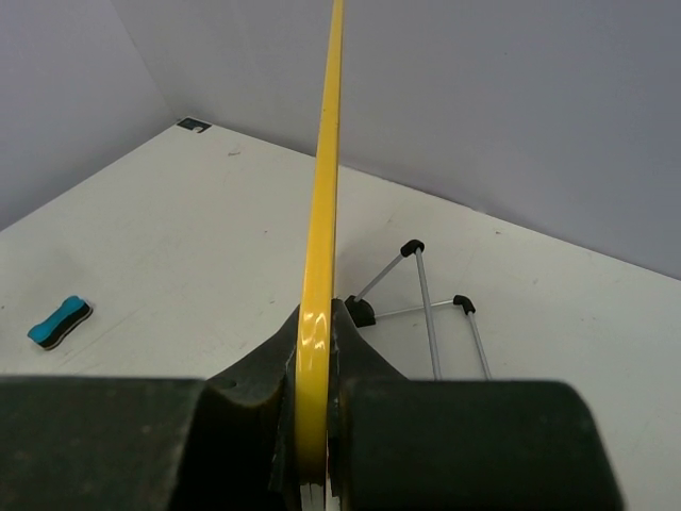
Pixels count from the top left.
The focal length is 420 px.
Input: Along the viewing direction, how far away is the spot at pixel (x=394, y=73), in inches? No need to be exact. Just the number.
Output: 19
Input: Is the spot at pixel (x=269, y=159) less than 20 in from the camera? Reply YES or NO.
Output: NO
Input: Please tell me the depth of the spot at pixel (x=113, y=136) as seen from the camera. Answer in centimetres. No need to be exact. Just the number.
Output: 91
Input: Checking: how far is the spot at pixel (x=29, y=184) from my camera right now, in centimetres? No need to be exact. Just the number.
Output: 83
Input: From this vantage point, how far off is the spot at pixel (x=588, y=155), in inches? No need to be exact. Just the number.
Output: 15
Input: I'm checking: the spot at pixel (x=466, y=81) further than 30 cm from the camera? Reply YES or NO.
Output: YES
